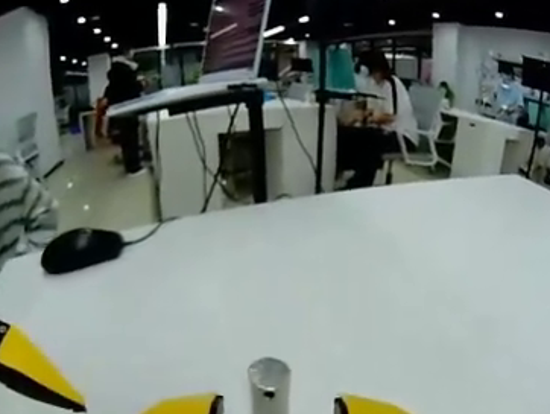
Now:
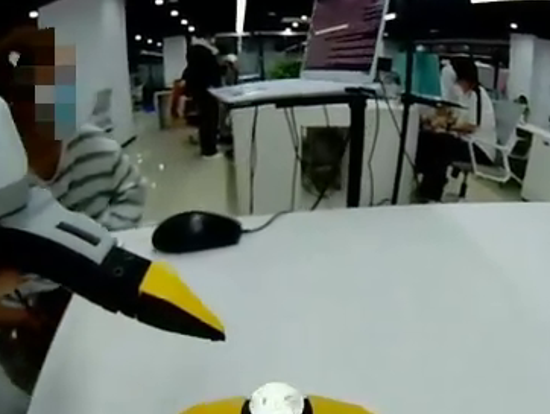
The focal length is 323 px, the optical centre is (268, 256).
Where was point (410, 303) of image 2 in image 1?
[289, 298]
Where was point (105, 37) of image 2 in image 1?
[29, 60]
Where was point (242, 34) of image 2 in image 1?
[164, 47]
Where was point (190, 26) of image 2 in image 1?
[113, 43]
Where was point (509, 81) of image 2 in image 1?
[433, 69]
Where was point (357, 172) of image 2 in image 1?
[262, 171]
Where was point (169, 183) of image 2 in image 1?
[95, 204]
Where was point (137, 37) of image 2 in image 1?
[62, 58]
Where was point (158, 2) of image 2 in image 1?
[81, 21]
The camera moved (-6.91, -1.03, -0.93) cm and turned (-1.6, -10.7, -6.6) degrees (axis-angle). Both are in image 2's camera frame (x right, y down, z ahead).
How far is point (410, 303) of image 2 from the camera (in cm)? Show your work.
Same point in image 1: (289, 298)
Lens distortion: too large to triangulate
Depth: about 28.6 cm
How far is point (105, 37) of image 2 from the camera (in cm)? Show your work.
Same point in image 1: (29, 60)
Lens distortion: too large to triangulate
Depth: about 293.8 cm
